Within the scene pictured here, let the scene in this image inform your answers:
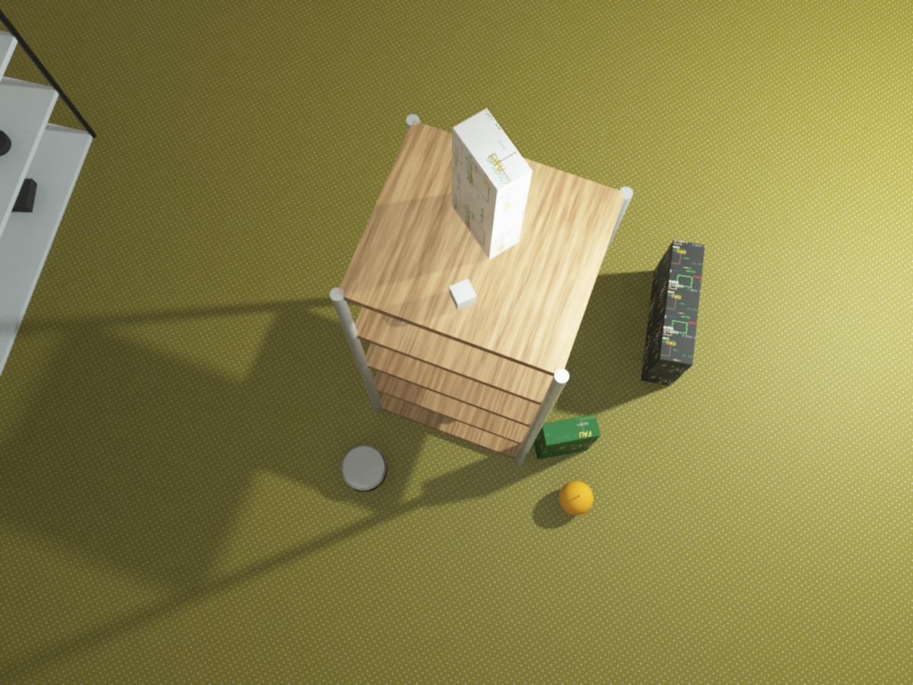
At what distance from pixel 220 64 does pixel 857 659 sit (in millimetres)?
1724

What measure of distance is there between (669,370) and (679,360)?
0.056 meters

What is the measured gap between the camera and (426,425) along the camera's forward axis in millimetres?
1673

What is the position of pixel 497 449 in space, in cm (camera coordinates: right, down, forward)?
(7.7, 20.1, 165.9)

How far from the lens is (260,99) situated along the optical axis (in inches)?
73.89

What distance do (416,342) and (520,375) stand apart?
5.88 inches

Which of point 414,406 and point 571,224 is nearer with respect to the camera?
point 571,224

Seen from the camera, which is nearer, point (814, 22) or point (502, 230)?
point (502, 230)

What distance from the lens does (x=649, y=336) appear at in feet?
5.583

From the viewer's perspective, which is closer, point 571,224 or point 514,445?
point 571,224

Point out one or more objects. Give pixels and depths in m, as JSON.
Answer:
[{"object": "box", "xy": [488, 183], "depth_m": 0.897}]

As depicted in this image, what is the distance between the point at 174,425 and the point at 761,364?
1.141 metres

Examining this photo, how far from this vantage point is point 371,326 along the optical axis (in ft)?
3.976

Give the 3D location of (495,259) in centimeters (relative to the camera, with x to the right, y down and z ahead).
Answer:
(4.7, -10.0, 106.6)

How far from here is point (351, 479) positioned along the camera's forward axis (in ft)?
5.319

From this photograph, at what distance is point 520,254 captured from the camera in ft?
3.505

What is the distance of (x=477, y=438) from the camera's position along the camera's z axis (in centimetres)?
166.5

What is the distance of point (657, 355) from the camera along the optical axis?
158.4 centimetres
